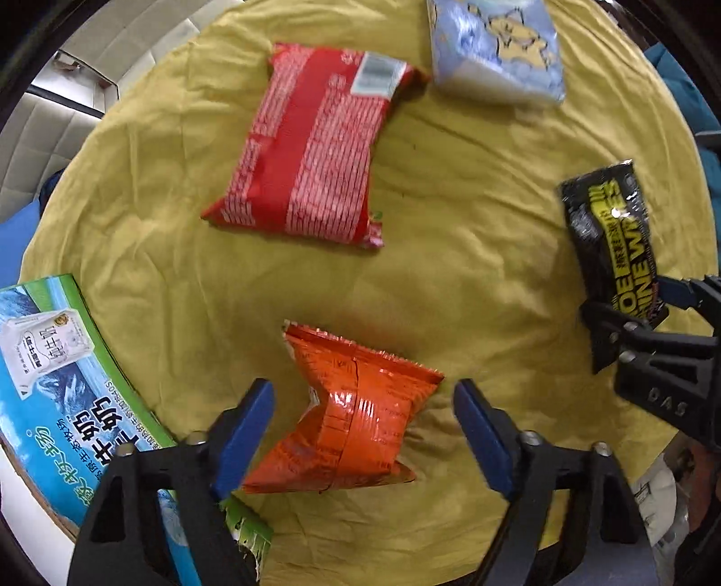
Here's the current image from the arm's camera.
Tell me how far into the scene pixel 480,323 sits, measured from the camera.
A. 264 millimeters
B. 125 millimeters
B
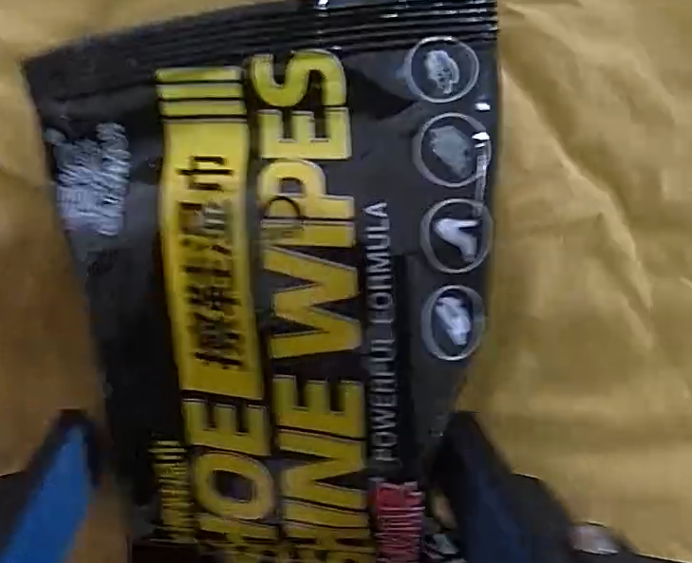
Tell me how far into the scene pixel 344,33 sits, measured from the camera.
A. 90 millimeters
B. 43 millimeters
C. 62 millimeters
A
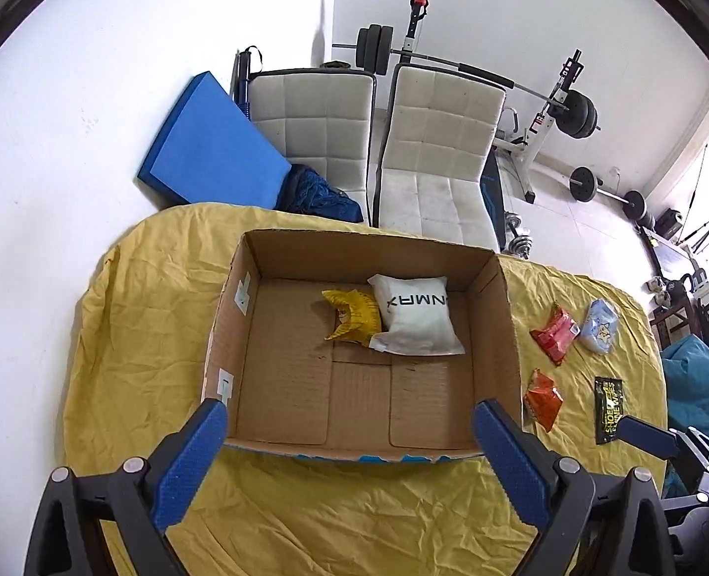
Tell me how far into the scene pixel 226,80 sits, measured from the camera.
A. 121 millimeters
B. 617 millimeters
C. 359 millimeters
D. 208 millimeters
B
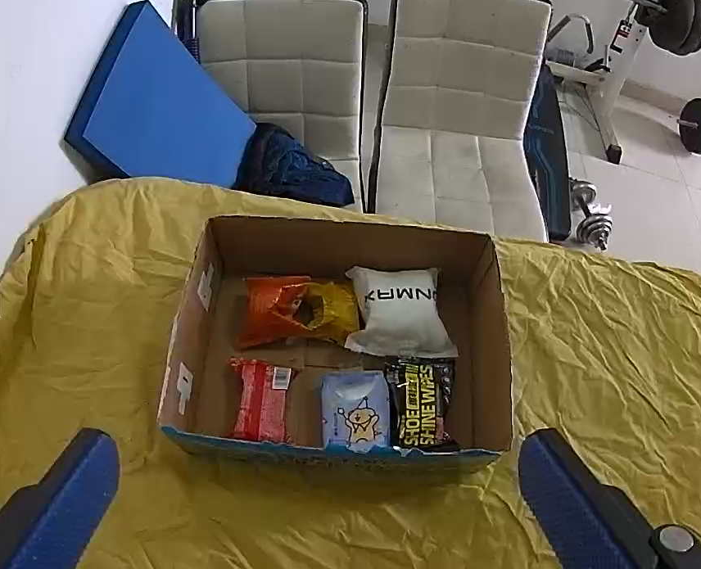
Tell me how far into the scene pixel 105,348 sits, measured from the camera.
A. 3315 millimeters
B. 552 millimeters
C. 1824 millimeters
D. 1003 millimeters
B
